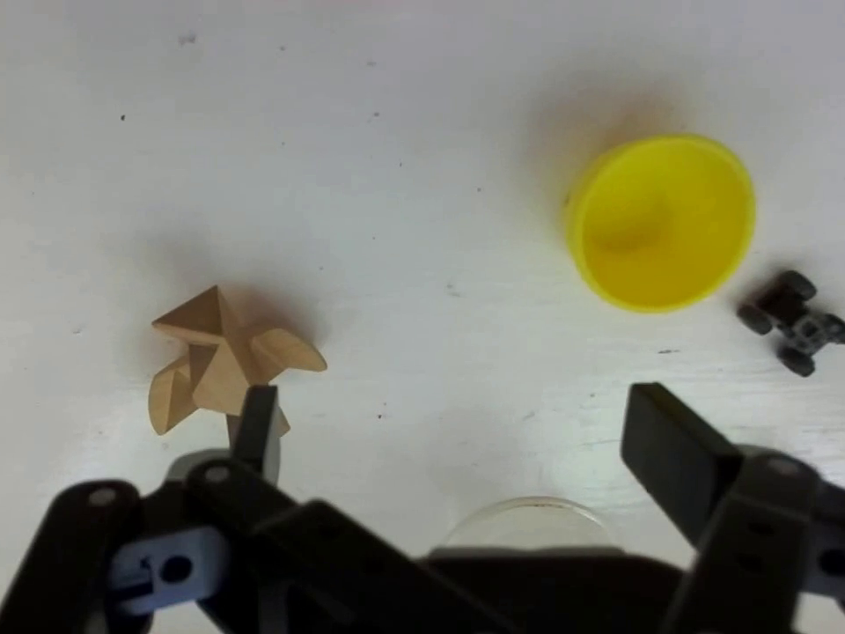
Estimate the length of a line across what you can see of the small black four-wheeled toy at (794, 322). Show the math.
Physical span ≈ 3.1 cm
Edge pixels: (761, 285), (819, 350)
Span in the image = √((819 − 761)² + (350 − 285)²) = 87 px
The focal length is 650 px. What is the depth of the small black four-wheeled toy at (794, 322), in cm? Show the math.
Distance from the camera = focal length × physical span / span in the image = 650 × 3.1 / 87 = 23.2 cm
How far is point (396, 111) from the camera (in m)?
0.232
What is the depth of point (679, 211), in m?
0.231
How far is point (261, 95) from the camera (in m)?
0.233
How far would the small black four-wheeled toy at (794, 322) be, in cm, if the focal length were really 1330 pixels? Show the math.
Distance from the camera = focal length × physical span / span in the image = 1330 × 3.1 / 87 = 47.4 cm
